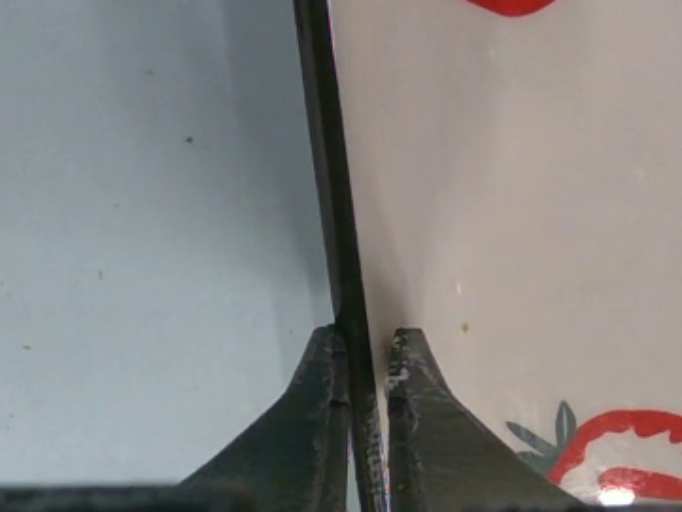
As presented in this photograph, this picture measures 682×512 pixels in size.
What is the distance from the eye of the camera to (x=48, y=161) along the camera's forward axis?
150 mm

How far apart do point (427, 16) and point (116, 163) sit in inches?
2.43

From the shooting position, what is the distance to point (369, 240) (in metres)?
0.152

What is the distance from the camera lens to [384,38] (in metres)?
0.137

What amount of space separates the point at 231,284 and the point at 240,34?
4.7 cm

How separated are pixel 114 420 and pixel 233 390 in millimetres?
26

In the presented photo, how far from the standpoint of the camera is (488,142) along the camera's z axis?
5.67 inches

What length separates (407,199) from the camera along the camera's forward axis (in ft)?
0.487

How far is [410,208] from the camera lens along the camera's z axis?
0.149 meters

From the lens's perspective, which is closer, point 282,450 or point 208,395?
point 282,450

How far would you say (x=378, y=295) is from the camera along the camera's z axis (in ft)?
0.511

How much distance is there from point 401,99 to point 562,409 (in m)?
0.072

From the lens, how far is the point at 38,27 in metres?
0.140

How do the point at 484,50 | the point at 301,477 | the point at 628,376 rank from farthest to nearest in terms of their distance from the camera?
the point at 628,376 > the point at 484,50 > the point at 301,477

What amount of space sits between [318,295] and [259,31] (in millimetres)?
51

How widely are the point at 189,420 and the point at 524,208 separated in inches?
3.18

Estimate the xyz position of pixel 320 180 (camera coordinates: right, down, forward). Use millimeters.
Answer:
(-4, -14, 148)

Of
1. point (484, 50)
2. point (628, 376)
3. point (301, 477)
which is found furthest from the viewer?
point (628, 376)

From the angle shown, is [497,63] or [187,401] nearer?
[497,63]

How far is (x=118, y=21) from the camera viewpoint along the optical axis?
0.140m

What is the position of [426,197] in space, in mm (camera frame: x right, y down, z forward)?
(16, -11, 148)

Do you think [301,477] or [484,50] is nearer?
[301,477]

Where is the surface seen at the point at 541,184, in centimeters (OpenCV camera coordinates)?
(3.7, -1.3, 14.7)
